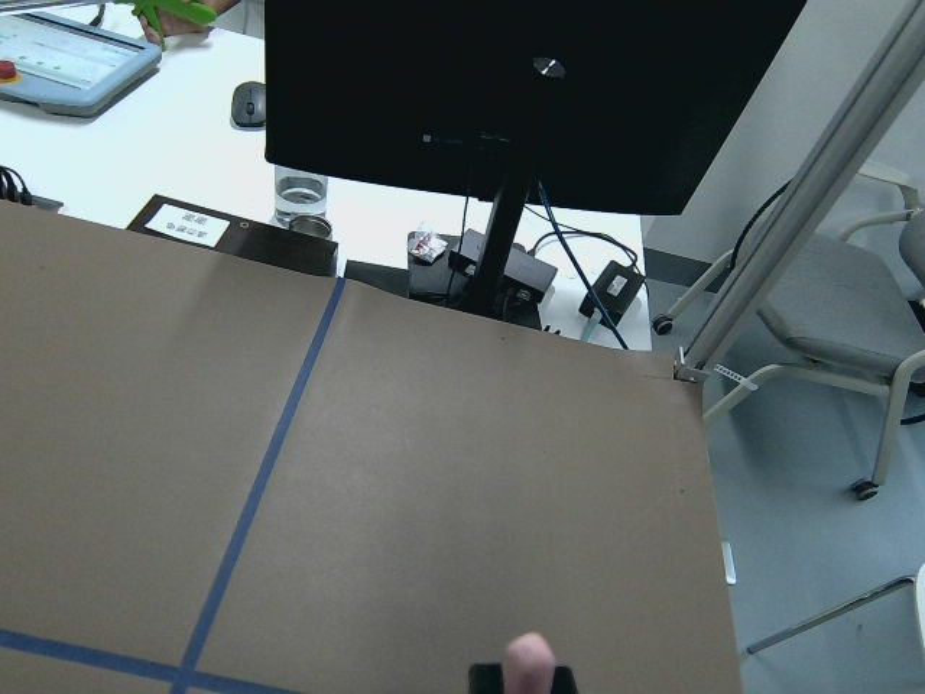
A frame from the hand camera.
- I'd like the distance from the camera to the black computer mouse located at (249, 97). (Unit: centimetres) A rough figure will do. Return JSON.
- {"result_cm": 107}
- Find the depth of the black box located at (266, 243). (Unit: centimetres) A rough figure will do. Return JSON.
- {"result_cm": 78}
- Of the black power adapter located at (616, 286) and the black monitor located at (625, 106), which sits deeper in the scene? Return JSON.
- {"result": "black power adapter"}
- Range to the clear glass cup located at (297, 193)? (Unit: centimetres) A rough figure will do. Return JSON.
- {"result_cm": 88}
